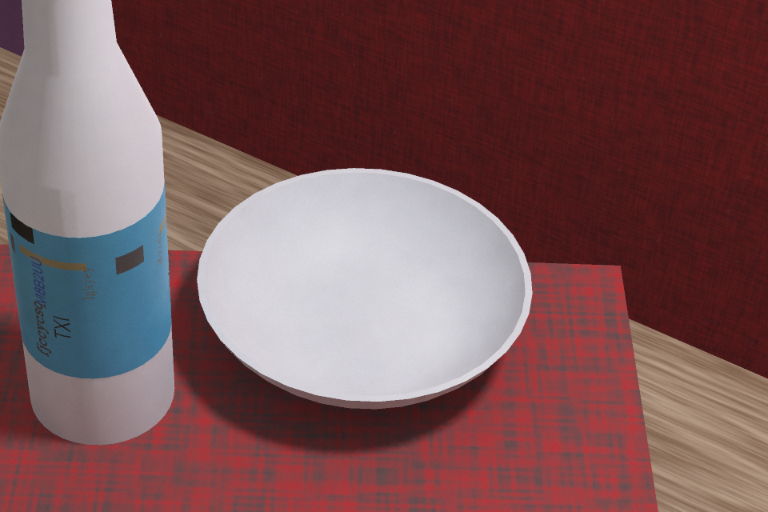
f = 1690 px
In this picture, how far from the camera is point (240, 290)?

Around 29.1 inches

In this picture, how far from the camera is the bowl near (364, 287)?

Around 29.9 inches

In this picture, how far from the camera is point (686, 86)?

Around 43.6 inches

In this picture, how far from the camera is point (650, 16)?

Around 42.9 inches

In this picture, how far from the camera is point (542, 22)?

Around 44.9 inches

